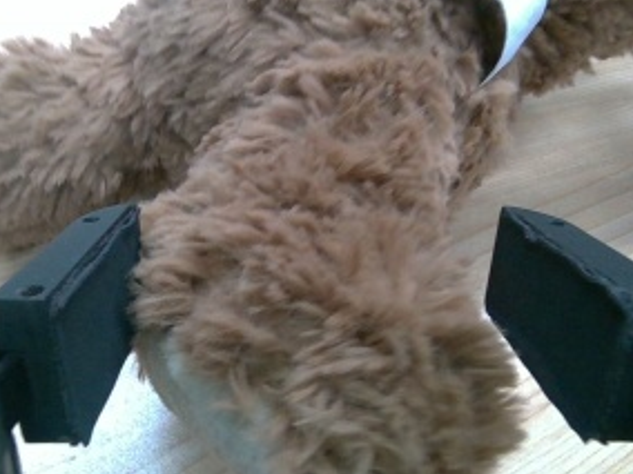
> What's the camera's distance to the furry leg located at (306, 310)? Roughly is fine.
8 centimetres.
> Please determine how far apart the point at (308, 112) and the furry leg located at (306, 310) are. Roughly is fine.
4 centimetres.
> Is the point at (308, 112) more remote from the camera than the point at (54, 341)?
Yes.
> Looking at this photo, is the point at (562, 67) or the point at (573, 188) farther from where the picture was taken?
The point at (573, 188).
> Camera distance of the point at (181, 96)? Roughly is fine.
14 centimetres.
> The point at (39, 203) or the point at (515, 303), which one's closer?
The point at (515, 303).
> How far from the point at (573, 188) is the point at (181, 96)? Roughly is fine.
21 centimetres.
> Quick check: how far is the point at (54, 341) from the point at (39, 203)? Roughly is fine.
10 centimetres.
